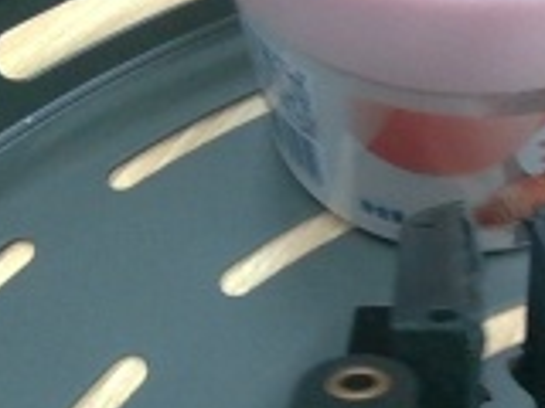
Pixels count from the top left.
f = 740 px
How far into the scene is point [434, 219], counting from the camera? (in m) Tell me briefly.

0.121 metres from the camera.

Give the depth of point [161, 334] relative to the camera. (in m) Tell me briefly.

That's 0.156 metres.

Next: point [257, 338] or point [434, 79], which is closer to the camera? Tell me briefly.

Point [434, 79] is nearer the lens.

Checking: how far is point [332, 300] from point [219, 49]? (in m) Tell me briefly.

It comes to 0.079 metres.

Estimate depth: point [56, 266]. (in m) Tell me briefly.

0.170 metres from the camera.

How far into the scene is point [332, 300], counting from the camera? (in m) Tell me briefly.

0.153 metres from the camera.

